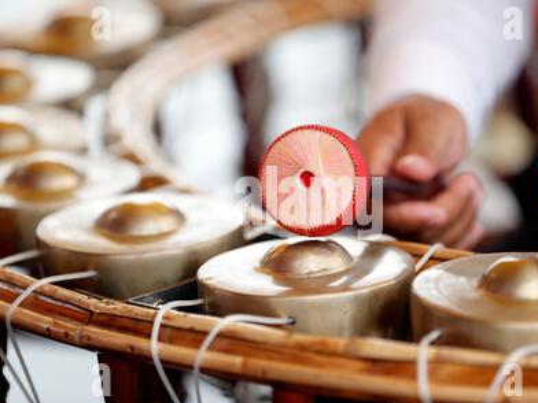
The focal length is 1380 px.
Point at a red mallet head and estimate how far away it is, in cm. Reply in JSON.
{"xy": [313, 180], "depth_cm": 88.5}
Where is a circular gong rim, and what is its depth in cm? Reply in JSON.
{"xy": [294, 280], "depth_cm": 87.9}
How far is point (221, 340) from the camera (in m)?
0.838
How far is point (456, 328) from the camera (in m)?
0.809
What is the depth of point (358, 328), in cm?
85.9
